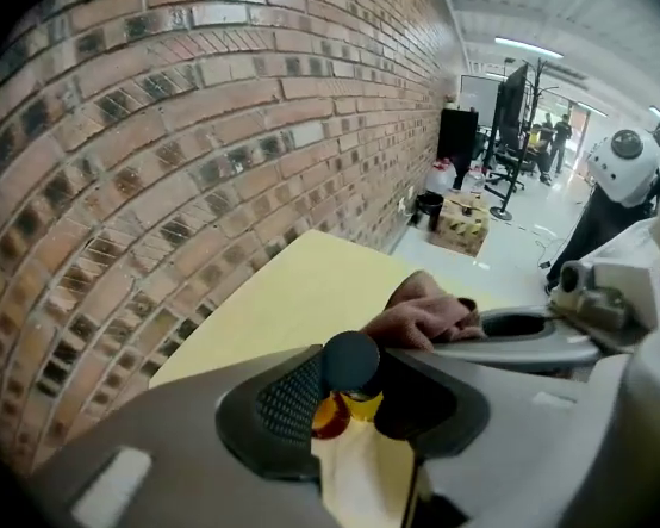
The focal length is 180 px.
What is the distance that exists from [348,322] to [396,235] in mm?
1184

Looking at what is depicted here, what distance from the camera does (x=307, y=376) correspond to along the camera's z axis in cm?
7.9

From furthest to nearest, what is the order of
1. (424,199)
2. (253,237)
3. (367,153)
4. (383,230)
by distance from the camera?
(424,199) → (383,230) → (367,153) → (253,237)

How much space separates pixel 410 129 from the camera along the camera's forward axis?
36.02 inches

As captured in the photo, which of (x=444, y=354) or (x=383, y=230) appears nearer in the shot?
(x=444, y=354)

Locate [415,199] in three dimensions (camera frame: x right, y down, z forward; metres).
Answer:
(0.769, -0.593, 1.476)

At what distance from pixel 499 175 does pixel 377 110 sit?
3119 mm

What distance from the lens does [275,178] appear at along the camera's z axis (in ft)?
1.35

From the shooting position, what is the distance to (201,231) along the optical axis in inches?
12.78

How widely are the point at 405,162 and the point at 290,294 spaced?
3.760 feet

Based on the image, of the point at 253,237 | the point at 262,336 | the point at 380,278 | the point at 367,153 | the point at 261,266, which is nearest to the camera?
the point at 262,336

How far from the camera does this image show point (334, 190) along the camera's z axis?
0.60 m

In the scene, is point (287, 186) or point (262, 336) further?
point (287, 186)

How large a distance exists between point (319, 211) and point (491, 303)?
533mm

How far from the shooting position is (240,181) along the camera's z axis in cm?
34.8

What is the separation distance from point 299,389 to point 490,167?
12.854ft

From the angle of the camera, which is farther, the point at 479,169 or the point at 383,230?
the point at 479,169

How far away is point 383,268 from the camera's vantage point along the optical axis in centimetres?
39.2

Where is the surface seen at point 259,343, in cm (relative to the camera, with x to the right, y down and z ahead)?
(-13.8, 15.3, 32.4)

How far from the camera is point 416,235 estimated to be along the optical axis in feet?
4.98

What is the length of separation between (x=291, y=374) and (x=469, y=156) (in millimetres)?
2473

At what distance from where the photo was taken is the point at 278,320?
1.161 ft

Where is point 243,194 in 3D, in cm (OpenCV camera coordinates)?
(-19.1, -15.0, 36.6)
